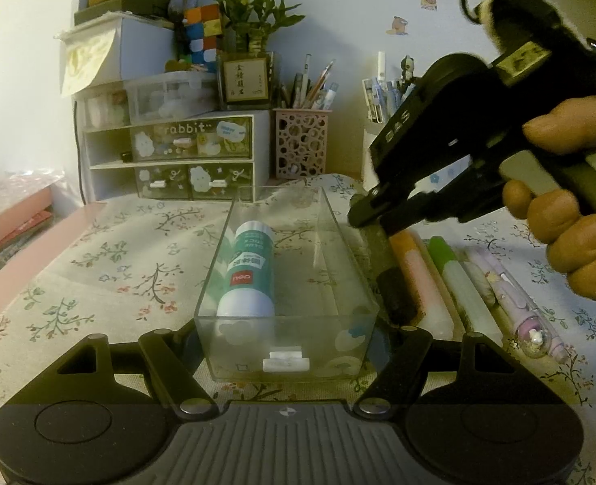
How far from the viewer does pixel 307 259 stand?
0.23 meters

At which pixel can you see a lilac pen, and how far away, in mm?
(519,301), 159 mm

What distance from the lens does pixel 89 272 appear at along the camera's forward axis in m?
0.20

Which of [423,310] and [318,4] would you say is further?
[318,4]

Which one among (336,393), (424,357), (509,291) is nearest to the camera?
(424,357)

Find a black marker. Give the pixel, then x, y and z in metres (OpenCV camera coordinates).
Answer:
(395, 293), at (0.051, 0.027, 0.151)

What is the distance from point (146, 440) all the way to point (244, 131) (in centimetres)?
28.5

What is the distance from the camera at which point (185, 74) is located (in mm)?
254

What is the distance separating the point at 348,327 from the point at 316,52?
0.40 m

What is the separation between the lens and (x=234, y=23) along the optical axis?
30.7cm

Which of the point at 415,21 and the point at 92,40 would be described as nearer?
the point at 92,40

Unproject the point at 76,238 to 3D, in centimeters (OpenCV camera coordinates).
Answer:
(-21.9, -0.5, 24.2)

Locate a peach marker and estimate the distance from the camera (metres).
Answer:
(420, 273), 0.175 metres

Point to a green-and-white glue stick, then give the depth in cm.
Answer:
[249,273], 14.4 cm

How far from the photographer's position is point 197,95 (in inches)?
11.73

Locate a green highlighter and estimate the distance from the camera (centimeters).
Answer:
(450,269), 18.2 centimeters

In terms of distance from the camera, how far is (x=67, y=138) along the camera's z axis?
410 millimetres

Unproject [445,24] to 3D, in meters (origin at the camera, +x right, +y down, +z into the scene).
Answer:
(0.231, -0.335, 0.334)

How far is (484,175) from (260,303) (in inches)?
5.50

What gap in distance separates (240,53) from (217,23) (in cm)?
5.6

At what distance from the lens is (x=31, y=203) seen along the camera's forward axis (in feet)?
1.21

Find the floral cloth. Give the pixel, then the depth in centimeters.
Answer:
[97,265], 20.4 centimeters

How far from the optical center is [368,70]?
38.2 centimetres
